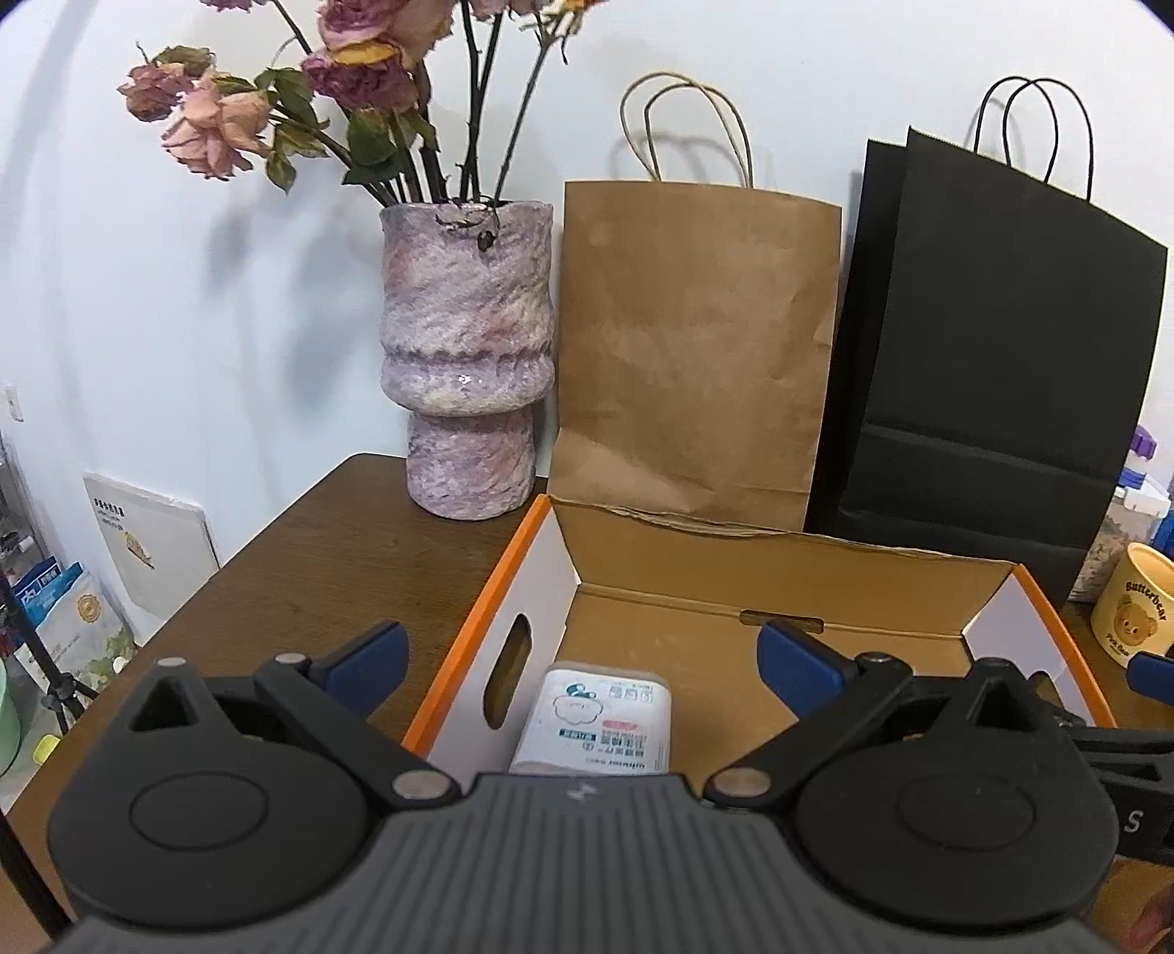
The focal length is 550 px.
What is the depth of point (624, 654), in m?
0.313
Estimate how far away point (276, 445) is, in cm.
59.0
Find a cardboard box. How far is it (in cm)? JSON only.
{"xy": [605, 588], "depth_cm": 35.7}
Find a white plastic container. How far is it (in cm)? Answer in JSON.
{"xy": [596, 720], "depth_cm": 21.9}
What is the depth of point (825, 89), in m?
0.315
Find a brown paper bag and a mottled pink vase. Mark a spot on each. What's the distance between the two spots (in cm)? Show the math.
Brown paper bag: at (698, 296), depth ≈ 36.3 cm
Mottled pink vase: at (467, 336), depth ≈ 34.5 cm
Gap across the image ≈ 16.2 cm
Depth gap = 36.3 − 34.5 = 1.8 cm
Total distance = √(gap across the image² + depth gap²) = √(16.2² + 1.8²) = 16.3 cm
